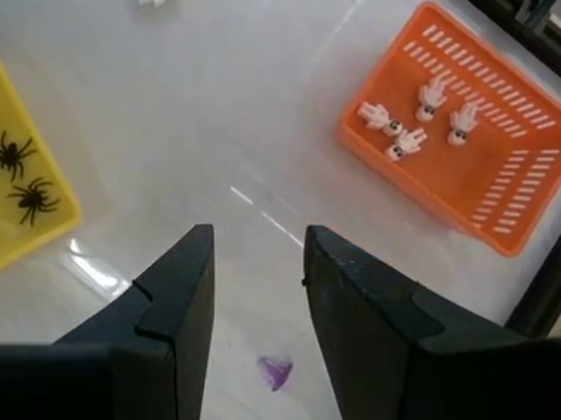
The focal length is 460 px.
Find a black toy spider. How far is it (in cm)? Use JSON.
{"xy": [9, 157], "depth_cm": 31.6}
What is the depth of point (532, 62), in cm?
37.9
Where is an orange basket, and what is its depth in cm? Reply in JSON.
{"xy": [485, 182], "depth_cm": 35.9}
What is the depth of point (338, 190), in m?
0.35
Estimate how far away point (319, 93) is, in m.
0.35
